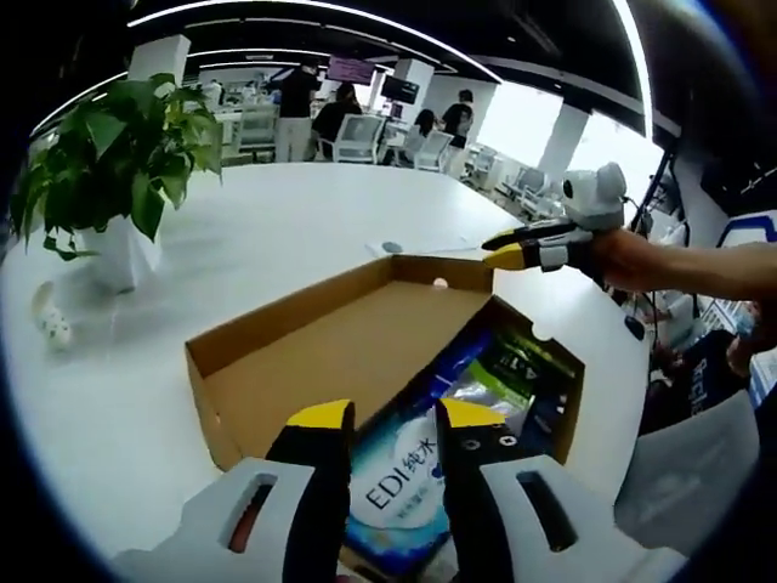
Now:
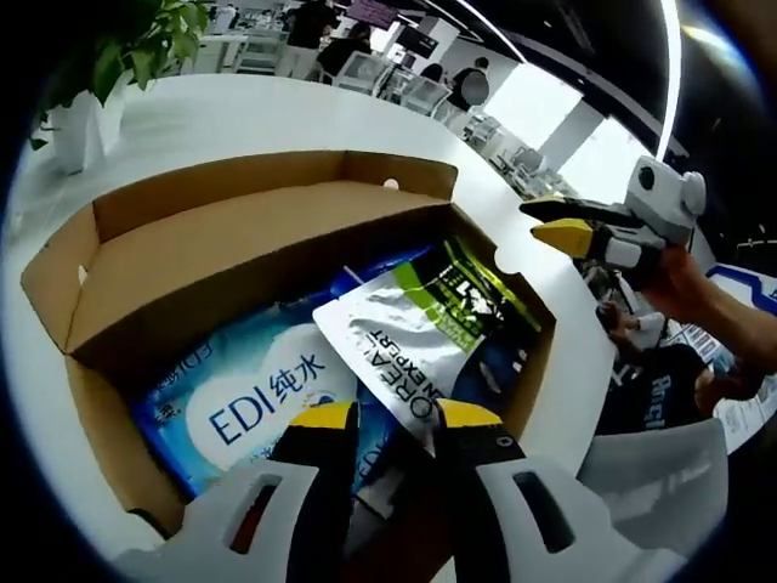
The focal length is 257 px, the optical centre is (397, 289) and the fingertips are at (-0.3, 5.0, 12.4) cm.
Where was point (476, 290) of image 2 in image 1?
[523, 362]
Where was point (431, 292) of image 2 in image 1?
[494, 374]
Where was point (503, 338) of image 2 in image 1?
[546, 390]
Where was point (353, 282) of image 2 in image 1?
[444, 384]
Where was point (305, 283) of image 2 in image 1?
[411, 391]
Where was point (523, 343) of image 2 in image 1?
[563, 389]
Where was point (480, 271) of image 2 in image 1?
[524, 345]
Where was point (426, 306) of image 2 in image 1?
[493, 386]
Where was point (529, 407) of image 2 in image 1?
[571, 437]
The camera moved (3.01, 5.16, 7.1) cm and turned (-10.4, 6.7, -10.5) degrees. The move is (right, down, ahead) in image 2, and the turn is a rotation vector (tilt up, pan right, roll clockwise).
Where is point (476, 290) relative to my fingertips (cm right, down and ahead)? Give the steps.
In image 1: (523, 362)
Lens distortion: too large to triangulate
Estimated depth ≈ 19.5 cm
Right of the camera ≈ 6.2 cm
Down from the camera ≈ 0.1 cm
From the fingertips = (right, down, depth) − fingertips = (6.2, 0.1, 19.5) − (-0.3, 5.0, 12.4) = (6.5, -4.9, 7.1) cm
Between the fingers? no
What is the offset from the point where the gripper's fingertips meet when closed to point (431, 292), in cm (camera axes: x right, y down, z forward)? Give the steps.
In image 1: (494, 374)
Lens distortion: too large to triangulate
Estimated depth ≈ 17.7 cm
Right of the camera = (x − centre x) × depth / focal length = (431 − 397) × 17.7 / 257 = 2.3 cm
Down from the camera = (y − centre y) × depth / focal length = (292 − 289) × 17.7 / 257 = 0.2 cm
From the fingertips = (right, down, depth) − fingertips = (2.3, 0.2, 17.7) − (-0.3, 5.0, 12.4) = (2.6, -4.8, 5.3) cm
Between the fingers? no
